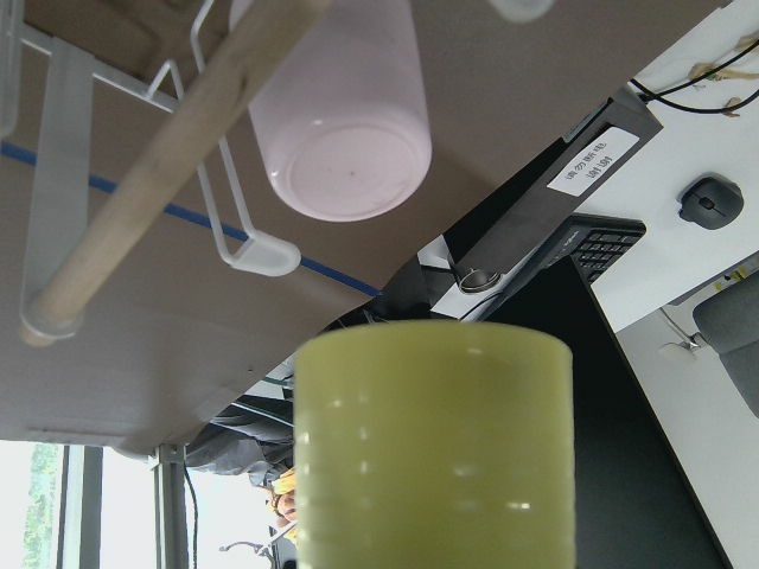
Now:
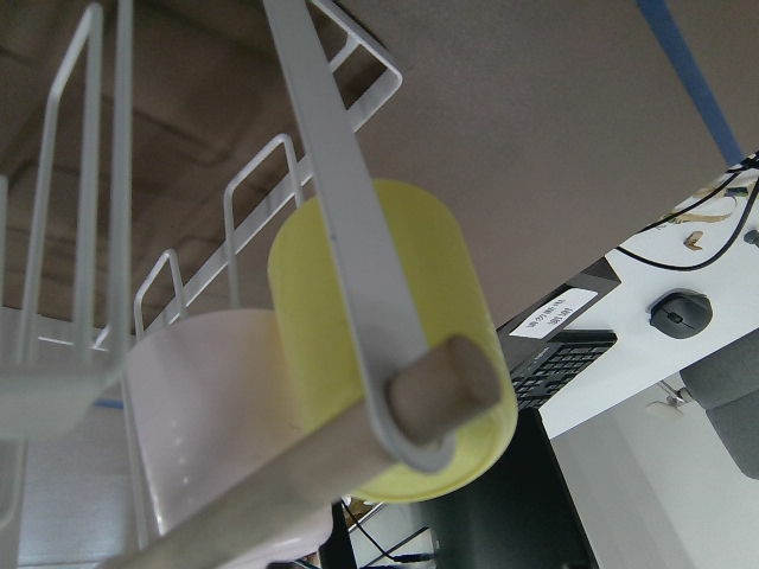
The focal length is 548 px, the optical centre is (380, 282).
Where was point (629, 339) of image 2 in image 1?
[657, 235]
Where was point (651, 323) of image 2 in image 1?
[681, 214]
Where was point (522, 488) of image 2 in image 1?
[560, 333]
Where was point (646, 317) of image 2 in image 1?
[676, 207]
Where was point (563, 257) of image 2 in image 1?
[617, 53]
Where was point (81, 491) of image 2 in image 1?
[117, 329]
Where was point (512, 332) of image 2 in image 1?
[550, 184]
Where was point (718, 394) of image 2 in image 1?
[732, 338]
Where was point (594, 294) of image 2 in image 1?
[636, 139]
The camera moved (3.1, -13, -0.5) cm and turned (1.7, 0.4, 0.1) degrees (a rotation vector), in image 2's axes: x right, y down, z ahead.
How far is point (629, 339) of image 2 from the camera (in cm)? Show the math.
Match in image 1: (657, 235)
Lens distortion: small
Without the rotation = (657, 235) rotated by (-1.7, -0.4, -0.1) degrees = (652, 251)
Disparity in y = 251 - 339 = -88 px
Pixels from centre = 251 - 282 = -31 px
Depth = (focal length * move down - pixels from centre * move ahead) / disparity = (548 * (-13) - (-31) * (-0.5)) / (-88) = (-7124 - 15.5) / (-88) = -7139.5 / (-88) = 81.1 cm
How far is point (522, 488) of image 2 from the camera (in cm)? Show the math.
Match in image 1: (560, 333)
Lens distortion: small
Without the rotation = (560, 333) rotated by (-1.7, -0.4, -0.1) degrees = (556, 349)
Disparity in y = 349 - 488 = -139 px
Pixels from centre = 349 - 282 = 67 px
Depth = (focal length * move down - pixels from centre * move ahead) / disparity = (548 * (-13) - 67 * (-0.5)) / (-139) = (-7124 - (-33.5)) / (-139) = -7090.5 / (-139) = 51.0 cm
